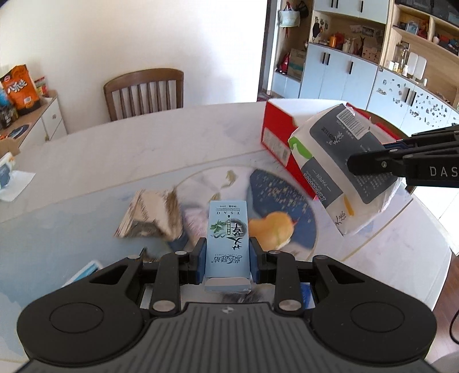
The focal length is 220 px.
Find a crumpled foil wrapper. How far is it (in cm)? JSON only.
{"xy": [152, 215], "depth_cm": 26.3}
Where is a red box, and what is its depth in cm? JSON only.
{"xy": [277, 135], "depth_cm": 42.2}
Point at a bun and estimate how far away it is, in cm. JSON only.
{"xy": [271, 229], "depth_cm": 25.1}
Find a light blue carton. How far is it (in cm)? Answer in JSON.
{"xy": [228, 238], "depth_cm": 13.9}
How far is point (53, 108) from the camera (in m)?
0.736
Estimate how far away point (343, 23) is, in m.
1.704
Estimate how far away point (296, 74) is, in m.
2.427
